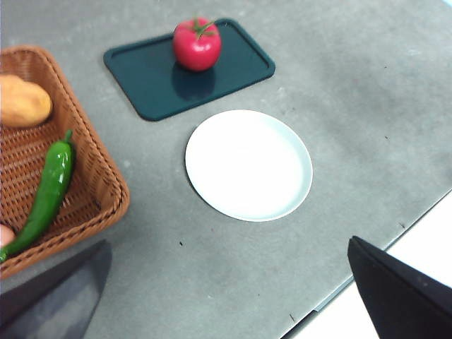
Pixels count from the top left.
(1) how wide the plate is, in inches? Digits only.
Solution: 7.4
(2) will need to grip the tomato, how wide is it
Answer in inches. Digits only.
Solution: 3.1
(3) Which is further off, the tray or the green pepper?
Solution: tray
